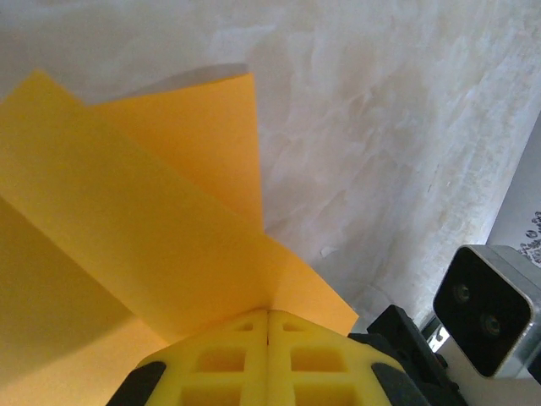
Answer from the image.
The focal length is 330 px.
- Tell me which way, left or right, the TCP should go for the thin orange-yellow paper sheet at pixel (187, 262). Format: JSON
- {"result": "left"}
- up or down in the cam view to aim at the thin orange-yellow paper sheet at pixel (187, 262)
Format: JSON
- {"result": "up"}
